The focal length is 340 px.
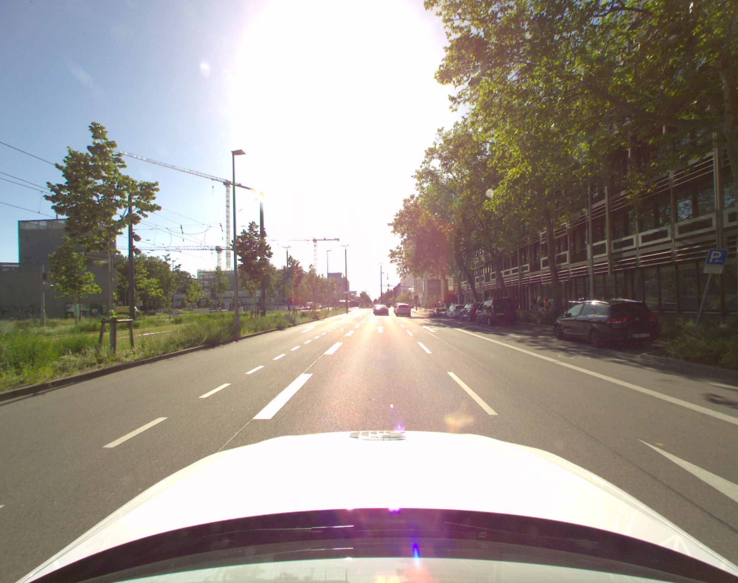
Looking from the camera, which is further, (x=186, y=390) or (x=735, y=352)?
(x=735, y=352)

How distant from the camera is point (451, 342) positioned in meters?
13.0

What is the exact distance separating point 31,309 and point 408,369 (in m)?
48.4

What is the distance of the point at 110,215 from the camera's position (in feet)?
28.0

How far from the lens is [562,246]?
32148mm

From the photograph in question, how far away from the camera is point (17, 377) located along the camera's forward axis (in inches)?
250

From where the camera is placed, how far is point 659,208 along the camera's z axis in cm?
2091

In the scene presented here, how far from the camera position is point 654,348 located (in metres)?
10.3

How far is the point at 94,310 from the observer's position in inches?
1795

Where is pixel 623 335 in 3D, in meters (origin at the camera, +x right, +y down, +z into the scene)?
(7.99, 1.38, 10.56)

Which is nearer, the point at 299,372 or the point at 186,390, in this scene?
the point at 186,390

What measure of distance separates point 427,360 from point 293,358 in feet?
11.9

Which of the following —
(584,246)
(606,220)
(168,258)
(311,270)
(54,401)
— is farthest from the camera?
(311,270)

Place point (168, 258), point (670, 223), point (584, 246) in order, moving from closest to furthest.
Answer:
point (670, 223) < point (584, 246) < point (168, 258)

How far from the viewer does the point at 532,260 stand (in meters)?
35.9

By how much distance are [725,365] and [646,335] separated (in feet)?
9.92

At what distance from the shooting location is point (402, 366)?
7959 millimetres

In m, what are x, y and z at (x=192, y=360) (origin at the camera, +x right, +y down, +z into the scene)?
(-4.65, 1.81, 8.97)

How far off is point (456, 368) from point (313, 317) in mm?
26542

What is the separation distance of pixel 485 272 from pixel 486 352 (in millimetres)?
43130

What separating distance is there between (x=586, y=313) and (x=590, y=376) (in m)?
6.15

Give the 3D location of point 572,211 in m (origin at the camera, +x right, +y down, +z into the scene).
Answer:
(7.97, -3.08, 13.31)

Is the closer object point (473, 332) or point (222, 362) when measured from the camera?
point (222, 362)
